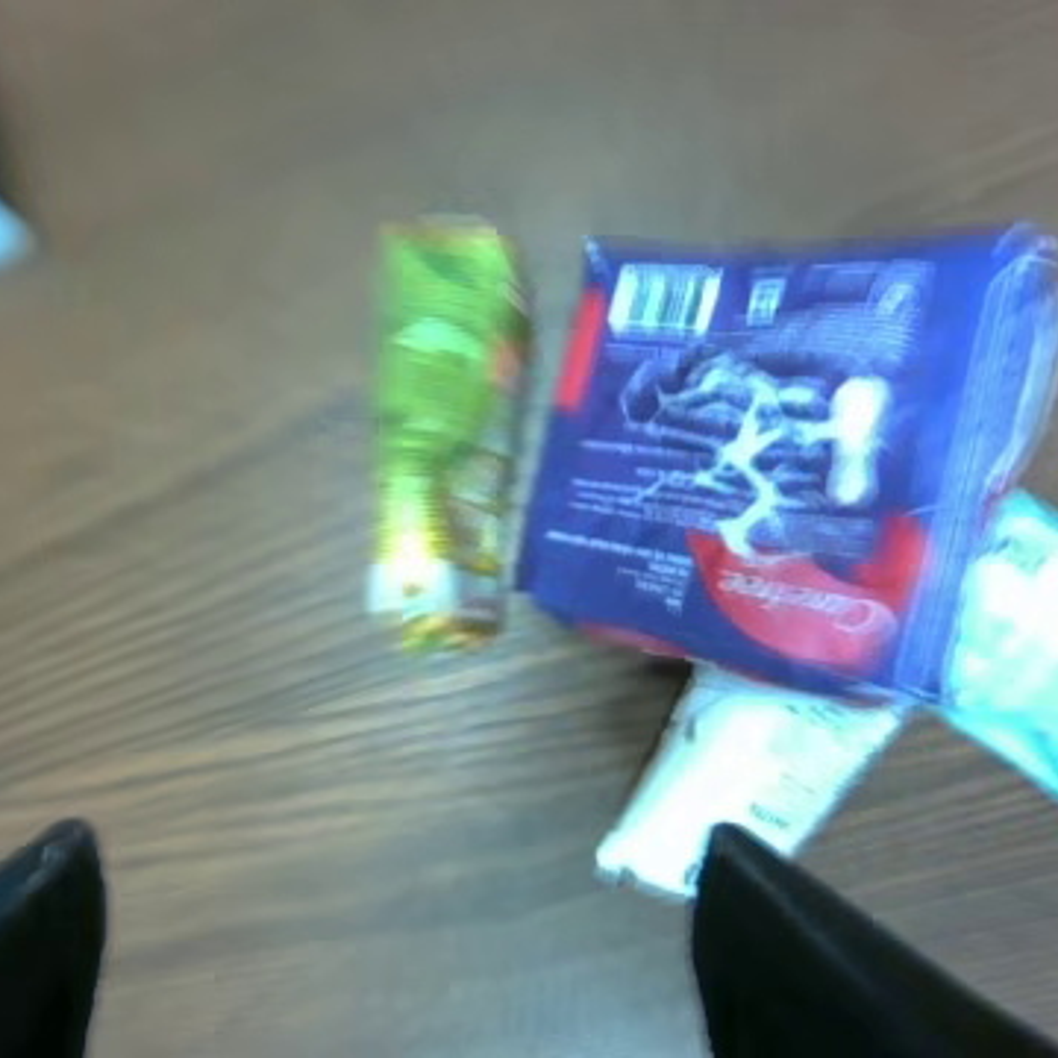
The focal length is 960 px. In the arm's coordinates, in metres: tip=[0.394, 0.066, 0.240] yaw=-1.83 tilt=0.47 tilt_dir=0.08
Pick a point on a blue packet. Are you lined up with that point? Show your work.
Blue packet: pixel (803, 395)
Spot straight below the gripper: (510, 630)
Gap right in the picture: about 0.078 m
Gap up in the picture: about 0.071 m
Picture right, in the arm's axes = (cos(yaw), sin(yaw)) = (cos(-1.83), sin(-1.83)) = (-0.256, -0.967)
Picture up, in the arm's axes = (-sin(yaw), cos(yaw)) = (0.967, -0.256)
Move = gap right * picture right + gap up * picture up = 0.078 * (-0.256, -0.967) + 0.071 * (0.967, -0.256) = (0.049, -0.094) m
New position = tip + move = (0.394, 0.066) + (0.049, -0.094) = (0.443, -0.028) m
Distance to move = sqrt(0.049^2 + (-0.094)^2) = 0.106 m
Lined up (within 0.02 m)? 0.106 >= 0.02, so no
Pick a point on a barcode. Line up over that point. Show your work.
Barcode: pixel (668, 292)
Spot straight below the gripper: (510, 630)
Gap right in the picture: about 0.047 m
Gap up in the picture: about 0.106 m
Picture right, in the arm's axes = (cos(yaw), sin(yaw)) = (cos(-1.83), sin(-1.83)) = (-0.256, -0.967)
Picture up, in the arm's axes = (-sin(yaw), cos(yaw)) = (0.967, -0.256)
Move = gap right * picture right + gap up * picture up = 0.047 * (-0.256, -0.967) + 0.106 * (0.967, -0.256) = (0.090, -0.073) m
New position = tip + move = (0.394, 0.066) + (0.090, -0.073) = (0.484, -0.007) m
Distance to move = sqrt(0.090^2 + (-0.073)^2) = 0.116 m
Lined up already (within 0.02 m)? 0.116 >= 0.02, so no
